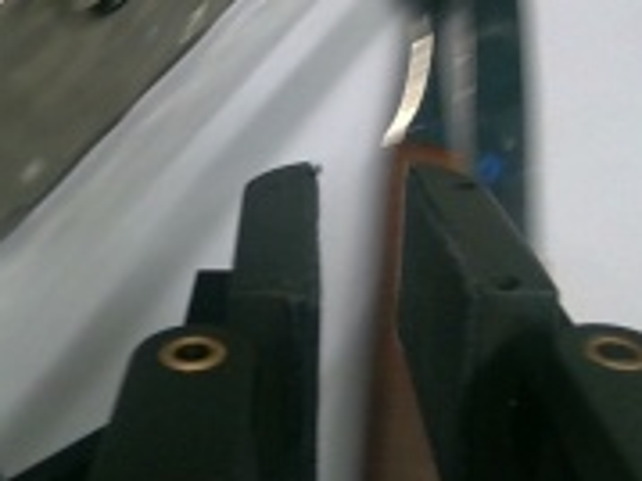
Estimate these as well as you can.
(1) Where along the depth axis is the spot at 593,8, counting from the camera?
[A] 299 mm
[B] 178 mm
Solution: [B]
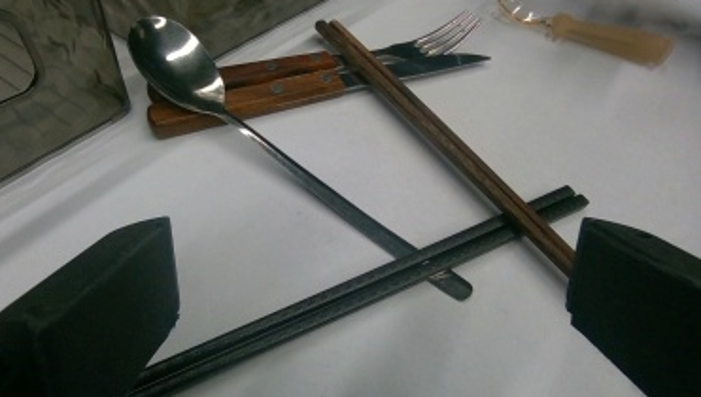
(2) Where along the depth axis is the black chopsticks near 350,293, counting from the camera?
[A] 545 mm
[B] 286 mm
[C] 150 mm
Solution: [C]
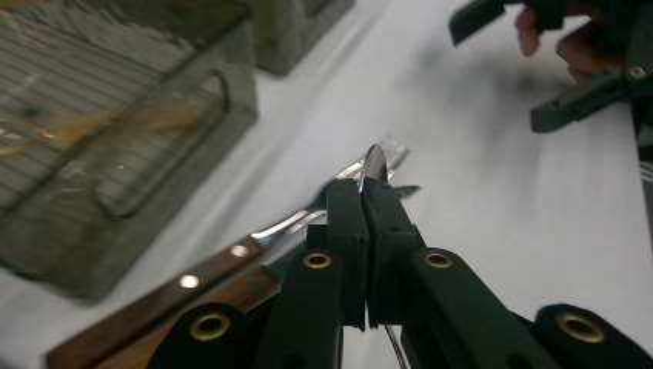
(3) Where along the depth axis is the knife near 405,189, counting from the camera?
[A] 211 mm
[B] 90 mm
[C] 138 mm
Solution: [A]
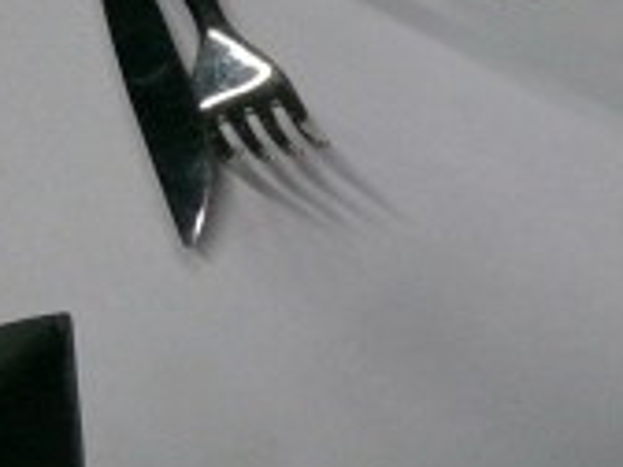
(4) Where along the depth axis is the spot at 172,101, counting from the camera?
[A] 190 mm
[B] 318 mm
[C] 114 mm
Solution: [A]
